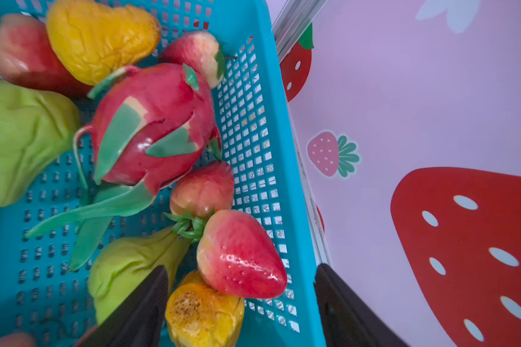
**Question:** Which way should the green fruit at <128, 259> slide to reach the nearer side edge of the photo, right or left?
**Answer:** left

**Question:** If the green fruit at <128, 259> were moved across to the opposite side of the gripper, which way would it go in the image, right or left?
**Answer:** right

